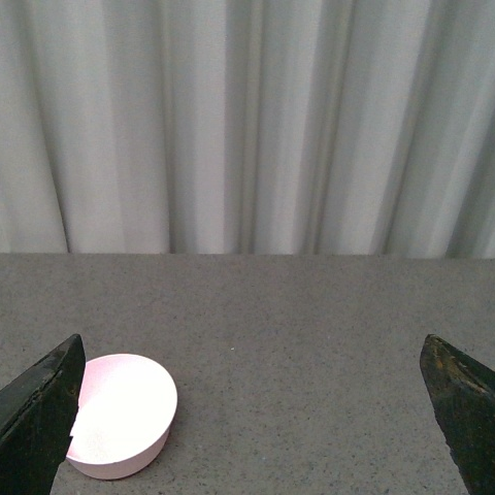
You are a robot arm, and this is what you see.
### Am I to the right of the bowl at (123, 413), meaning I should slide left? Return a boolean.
true

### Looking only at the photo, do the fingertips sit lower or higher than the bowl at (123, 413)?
The fingertips are higher in the photo.

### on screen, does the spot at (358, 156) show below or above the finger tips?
In the picture, the spot at (358, 156) is above the finger tips.

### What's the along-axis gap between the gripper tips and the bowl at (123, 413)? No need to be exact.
About 212 millimeters, forward only.

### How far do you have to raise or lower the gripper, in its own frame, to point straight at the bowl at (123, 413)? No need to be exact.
Just 292 millimeters down.

